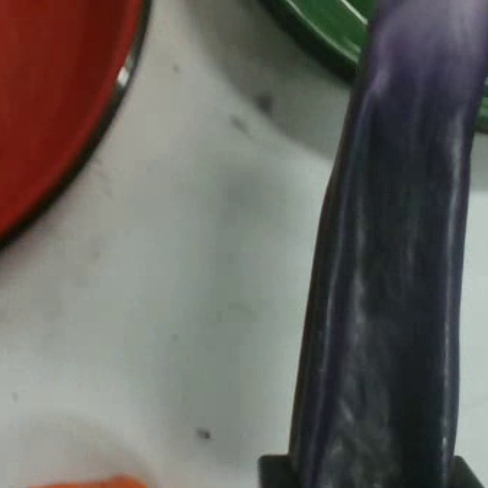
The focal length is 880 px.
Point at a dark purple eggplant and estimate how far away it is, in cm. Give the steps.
Location: (376, 407)
Edge pixels: (309, 305), (458, 317)
Apparent span = sqrt((458 - 309)^2 + (317 - 305)^2) = 149 px
Physical span ≈ 3.0 cm
Depth = focal length * physical span / apparent span = 880 * 3.0 / 149 = 17.7 cm
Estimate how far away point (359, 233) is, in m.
0.18
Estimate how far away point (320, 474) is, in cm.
16.9
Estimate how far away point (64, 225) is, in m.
0.30
